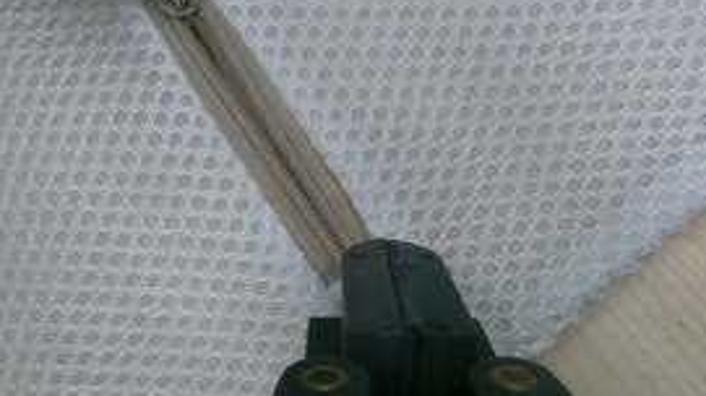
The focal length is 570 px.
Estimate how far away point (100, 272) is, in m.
0.118
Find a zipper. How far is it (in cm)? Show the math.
Position in the image: (282, 165)
Endpoints: (217, 122), (272, 86)
Size in pixels = √((272 − 217)² + (122 − 86)²) = 66 px
Actual size ≈ 1.4 cm
Depth = focal length × actual size ÷ size in pixels = 570 × 1.4 ÷ 66 = 12.1 cm
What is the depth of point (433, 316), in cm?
7.6
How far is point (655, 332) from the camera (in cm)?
10.9
